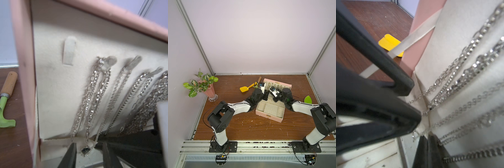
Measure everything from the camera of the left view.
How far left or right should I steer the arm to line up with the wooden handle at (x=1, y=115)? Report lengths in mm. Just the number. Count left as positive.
201
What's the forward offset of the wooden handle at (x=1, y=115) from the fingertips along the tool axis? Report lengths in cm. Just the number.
10.8
